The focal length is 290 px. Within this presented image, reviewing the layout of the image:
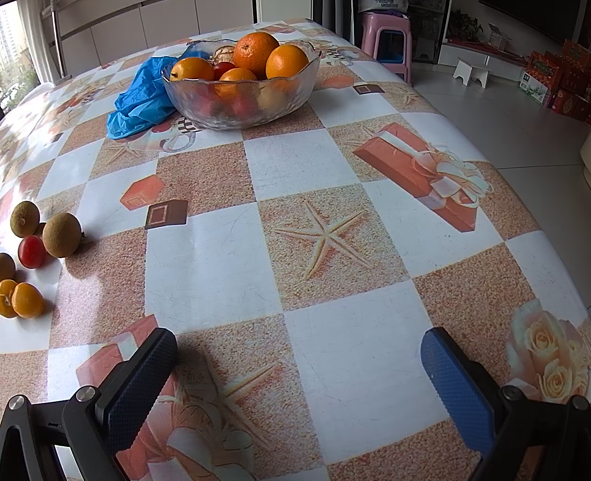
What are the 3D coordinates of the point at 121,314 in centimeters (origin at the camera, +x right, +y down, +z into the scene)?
(-8.3, 3.4, 11.7)

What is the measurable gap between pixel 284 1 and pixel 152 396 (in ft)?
5.052

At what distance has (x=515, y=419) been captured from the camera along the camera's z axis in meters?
0.048

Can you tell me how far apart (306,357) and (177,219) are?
10.1 cm

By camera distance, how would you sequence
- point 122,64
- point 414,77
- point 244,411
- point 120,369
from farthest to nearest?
point 414,77 > point 122,64 > point 244,411 > point 120,369

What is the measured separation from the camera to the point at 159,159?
0.188 metres

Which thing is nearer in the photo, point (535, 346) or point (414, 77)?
point (535, 346)

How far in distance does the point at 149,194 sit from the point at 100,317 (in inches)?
3.29

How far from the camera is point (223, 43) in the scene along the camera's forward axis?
0.225 meters

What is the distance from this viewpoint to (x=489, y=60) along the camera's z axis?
1681 millimetres

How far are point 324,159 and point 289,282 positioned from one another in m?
0.090

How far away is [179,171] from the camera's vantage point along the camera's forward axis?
0.178 meters

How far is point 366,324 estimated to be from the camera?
0.379 ft

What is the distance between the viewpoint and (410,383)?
0.099 metres

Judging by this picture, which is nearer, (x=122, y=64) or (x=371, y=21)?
(x=122, y=64)

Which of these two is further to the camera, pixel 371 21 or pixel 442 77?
pixel 442 77

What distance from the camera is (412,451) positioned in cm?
8.2

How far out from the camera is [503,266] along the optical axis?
125 millimetres

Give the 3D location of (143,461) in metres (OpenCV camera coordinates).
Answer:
(-0.061, 0.087, 0.078)

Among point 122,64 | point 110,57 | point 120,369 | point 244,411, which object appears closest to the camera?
point 120,369

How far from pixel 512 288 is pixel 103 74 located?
2.008 ft

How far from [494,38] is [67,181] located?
303.0 centimetres

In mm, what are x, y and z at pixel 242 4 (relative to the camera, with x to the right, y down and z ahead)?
(-268, -1200, 1090)
